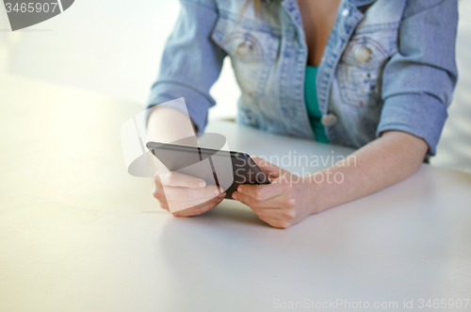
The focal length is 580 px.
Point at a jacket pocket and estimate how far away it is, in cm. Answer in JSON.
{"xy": [365, 67], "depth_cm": 93.2}
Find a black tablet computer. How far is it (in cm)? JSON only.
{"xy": [210, 165], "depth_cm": 70.2}
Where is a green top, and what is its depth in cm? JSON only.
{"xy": [314, 105], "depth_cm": 101.1}
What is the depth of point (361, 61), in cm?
92.8
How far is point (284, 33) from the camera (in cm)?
99.5
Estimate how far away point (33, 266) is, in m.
0.626
